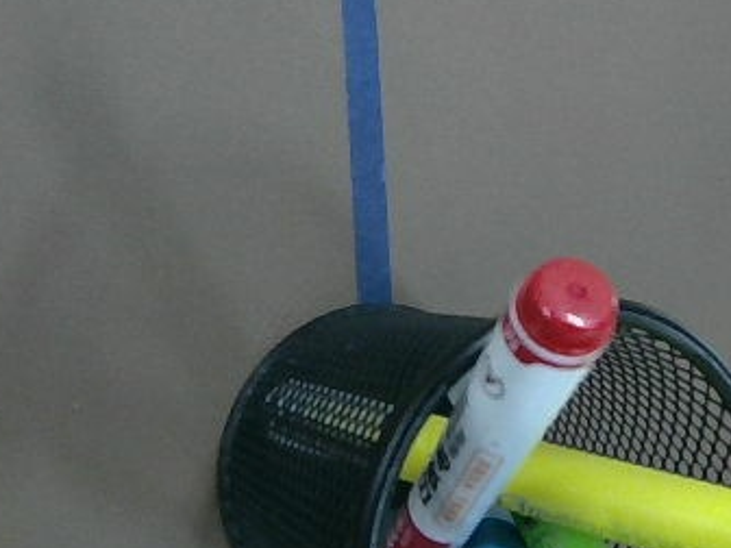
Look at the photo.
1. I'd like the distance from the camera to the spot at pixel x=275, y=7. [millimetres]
Around 258 mm
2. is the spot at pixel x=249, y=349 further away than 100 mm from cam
Yes
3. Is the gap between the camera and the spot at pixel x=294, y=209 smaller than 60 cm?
Yes
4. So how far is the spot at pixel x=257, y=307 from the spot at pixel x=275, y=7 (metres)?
Around 0.078 m
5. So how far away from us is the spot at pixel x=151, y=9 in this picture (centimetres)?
Around 24.6 cm
